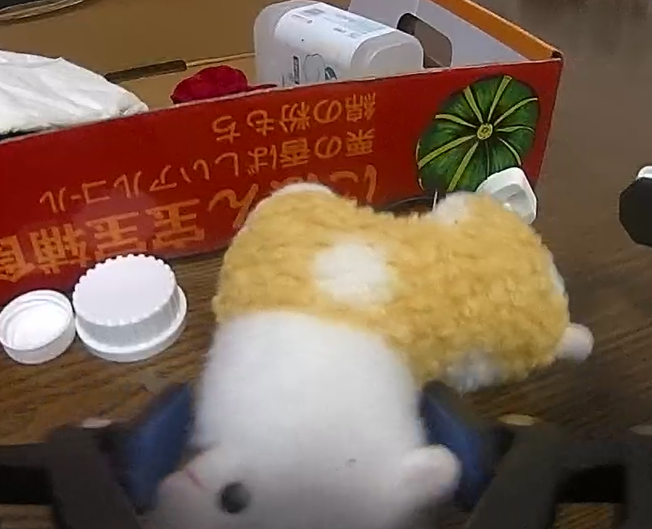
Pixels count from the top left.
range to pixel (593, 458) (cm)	8.8
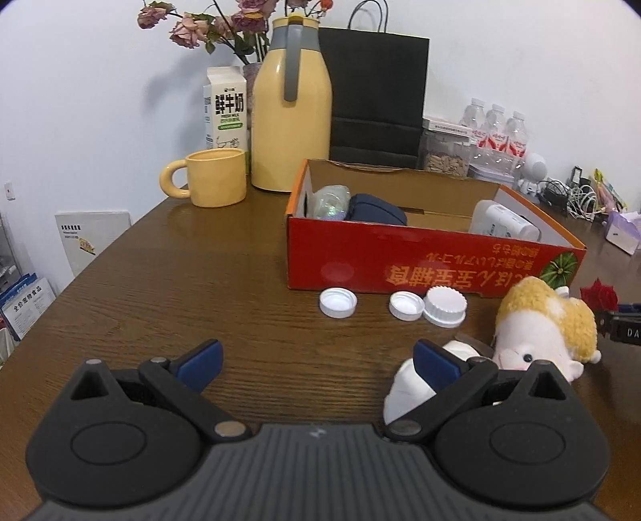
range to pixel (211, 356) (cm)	12.3
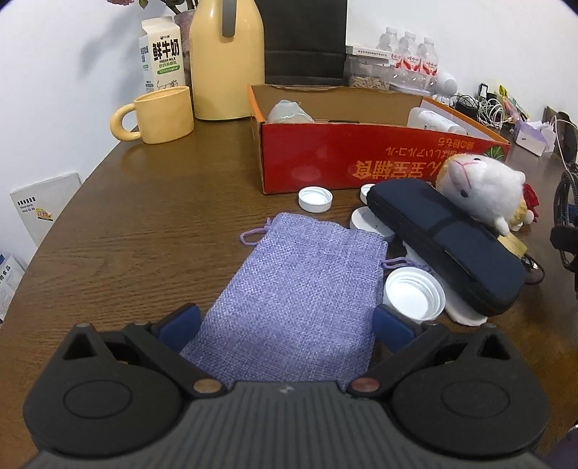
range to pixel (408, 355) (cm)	7.2
